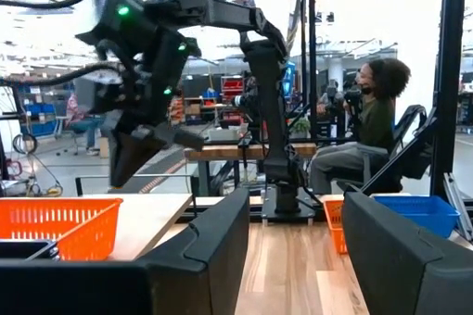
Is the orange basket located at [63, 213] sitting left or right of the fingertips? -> left
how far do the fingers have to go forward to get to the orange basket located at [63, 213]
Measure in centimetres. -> roughly 20.4 cm
